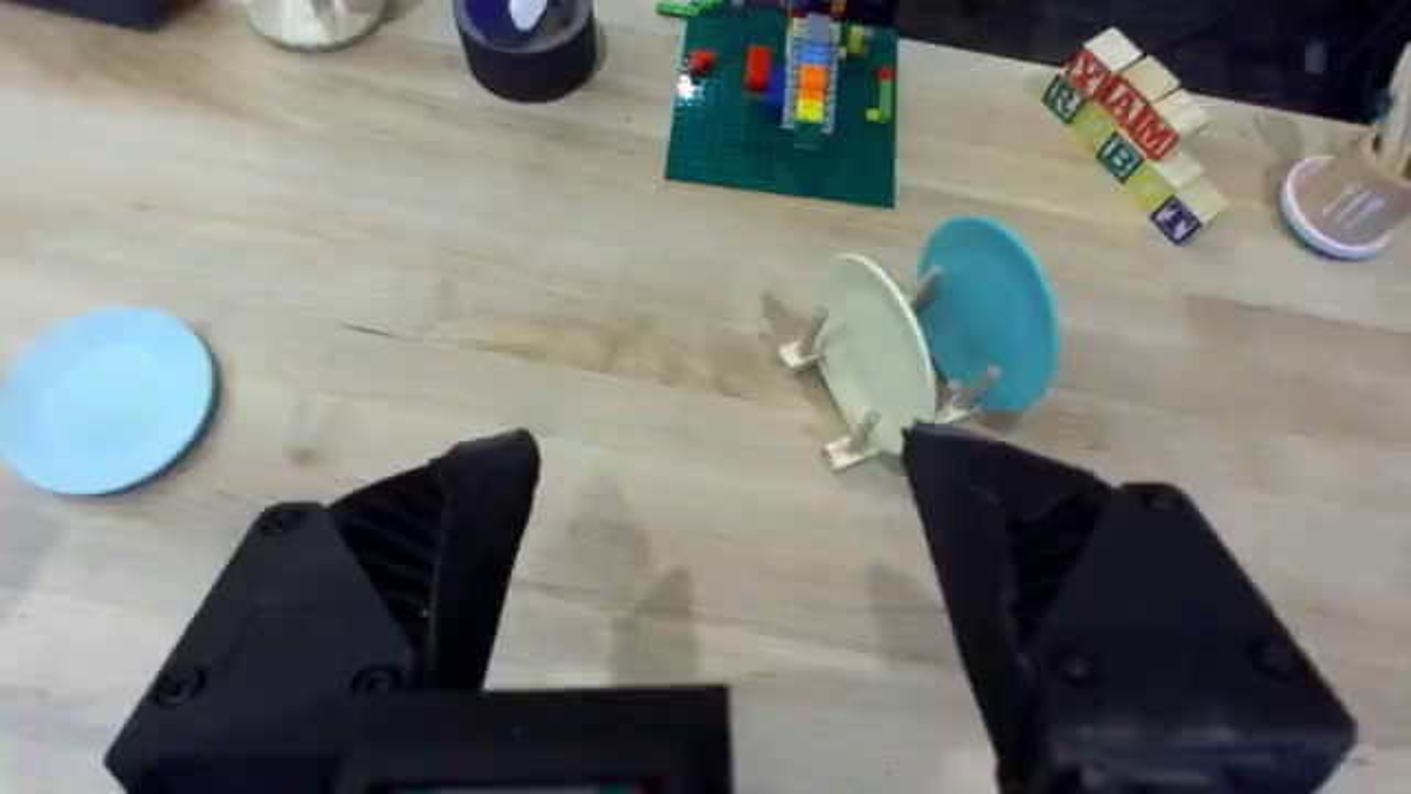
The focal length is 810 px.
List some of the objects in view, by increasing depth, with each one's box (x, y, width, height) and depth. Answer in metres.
1. white plate: [818, 254, 119, 200]; 0.438 m
2. light blue plate: [917, 218, 141, 194]; 0.452 m
3. light blue plate: [0, 309, 216, 187]; 0.468 m
4. wooden letter block: [1129, 90, 79, 69]; 0.533 m
5. dark blue tape roll: [454, 0, 143, 101]; 0.538 m
6. wooden letter block: [1120, 57, 60, 47]; 0.542 m
7. wooden letter block: [1151, 179, 77, 66]; 0.543 m
8. wooden letter block: [1065, 29, 75, 68]; 0.549 m
9. wooden letter block: [1100, 77, 49, 51]; 0.552 m
10. wooden letter block: [1127, 150, 75, 64]; 0.561 m
11. red lego brick: [745, 44, 24, 49]; 0.564 m
12. green lego baseplate: [666, 9, 231, 198]; 0.568 m
13. wooden letter block: [1098, 130, 46, 53]; 0.571 m
14. wooden letter block: [1071, 101, 47, 51]; 0.579 m
15. wooden letter block: [1043, 75, 42, 49]; 0.589 m

